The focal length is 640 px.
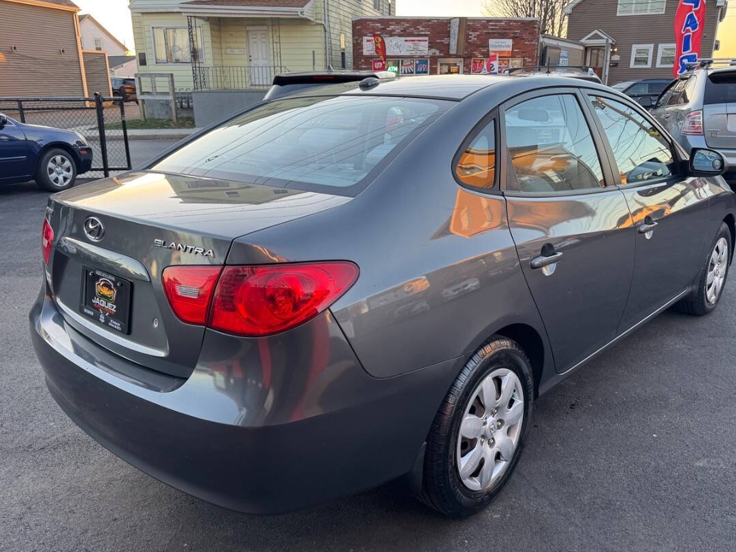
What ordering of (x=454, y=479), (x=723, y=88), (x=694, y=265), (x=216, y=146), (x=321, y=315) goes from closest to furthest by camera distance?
(x=321, y=315)
(x=454, y=479)
(x=216, y=146)
(x=694, y=265)
(x=723, y=88)

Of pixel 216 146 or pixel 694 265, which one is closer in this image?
pixel 216 146

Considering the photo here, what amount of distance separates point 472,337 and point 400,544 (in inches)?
33.6

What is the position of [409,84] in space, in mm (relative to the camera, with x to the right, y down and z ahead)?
(203, -930, 3130)

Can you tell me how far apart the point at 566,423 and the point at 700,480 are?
69cm

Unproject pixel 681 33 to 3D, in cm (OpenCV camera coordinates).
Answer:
(714, -552, 1454)

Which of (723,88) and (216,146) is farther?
(723,88)

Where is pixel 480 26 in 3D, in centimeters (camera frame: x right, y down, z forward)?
(432, -956, 2466)

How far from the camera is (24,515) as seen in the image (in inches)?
102

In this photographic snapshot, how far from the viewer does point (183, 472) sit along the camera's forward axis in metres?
2.01

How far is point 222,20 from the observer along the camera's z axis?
81.1 feet

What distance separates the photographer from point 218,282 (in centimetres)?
188

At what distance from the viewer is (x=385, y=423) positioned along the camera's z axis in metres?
2.06

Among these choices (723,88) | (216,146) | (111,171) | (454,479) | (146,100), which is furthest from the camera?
(146,100)

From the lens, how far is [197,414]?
191cm

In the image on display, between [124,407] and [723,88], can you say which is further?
[723,88]

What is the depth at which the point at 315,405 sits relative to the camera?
74.3 inches

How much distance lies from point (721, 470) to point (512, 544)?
3.77 ft

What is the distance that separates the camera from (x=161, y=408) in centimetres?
199

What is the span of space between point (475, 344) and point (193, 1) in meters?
25.2

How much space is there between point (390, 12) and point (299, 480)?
36517mm

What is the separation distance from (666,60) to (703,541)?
38.8 metres

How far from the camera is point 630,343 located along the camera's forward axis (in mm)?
4313
